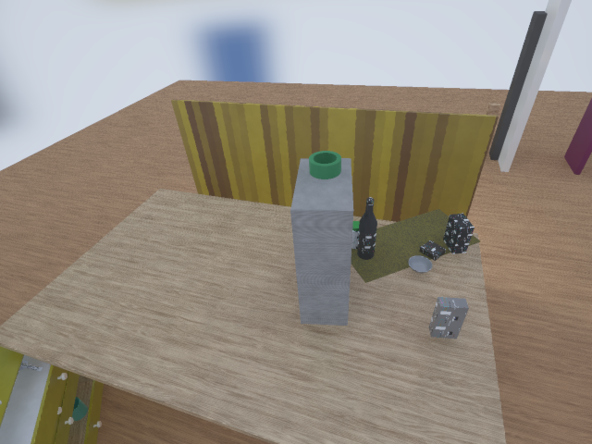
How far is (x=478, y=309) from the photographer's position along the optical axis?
127.0cm

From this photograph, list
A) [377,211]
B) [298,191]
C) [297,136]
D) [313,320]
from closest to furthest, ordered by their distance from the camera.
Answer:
[298,191]
[313,320]
[297,136]
[377,211]

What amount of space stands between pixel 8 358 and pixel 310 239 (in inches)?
51.82

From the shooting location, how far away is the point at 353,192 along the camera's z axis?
210.7cm

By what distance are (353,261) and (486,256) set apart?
1325 mm

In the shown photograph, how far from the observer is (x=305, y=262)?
106.7 cm

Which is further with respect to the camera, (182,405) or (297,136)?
(297,136)

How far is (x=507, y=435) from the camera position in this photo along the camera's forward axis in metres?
1.47

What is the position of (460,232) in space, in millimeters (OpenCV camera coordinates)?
(697, 45, 1428)

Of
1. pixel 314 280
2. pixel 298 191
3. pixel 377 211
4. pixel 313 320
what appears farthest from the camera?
pixel 377 211

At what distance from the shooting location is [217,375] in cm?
113.2

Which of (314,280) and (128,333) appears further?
(128,333)

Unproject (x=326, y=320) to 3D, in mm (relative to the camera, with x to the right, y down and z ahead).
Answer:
(111, 364, 1244)

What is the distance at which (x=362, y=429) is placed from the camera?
3.196ft

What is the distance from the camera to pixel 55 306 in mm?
1414

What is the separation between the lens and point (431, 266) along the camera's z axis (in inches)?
55.74

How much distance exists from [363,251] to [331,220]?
583 mm

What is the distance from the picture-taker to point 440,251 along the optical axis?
58.60 inches

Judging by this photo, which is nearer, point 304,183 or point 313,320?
point 304,183

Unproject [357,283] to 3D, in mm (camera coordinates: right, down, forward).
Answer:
(258, 258, 1408)

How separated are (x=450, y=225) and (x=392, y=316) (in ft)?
1.73

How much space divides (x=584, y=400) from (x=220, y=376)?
5.492ft

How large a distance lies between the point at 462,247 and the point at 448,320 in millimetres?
477
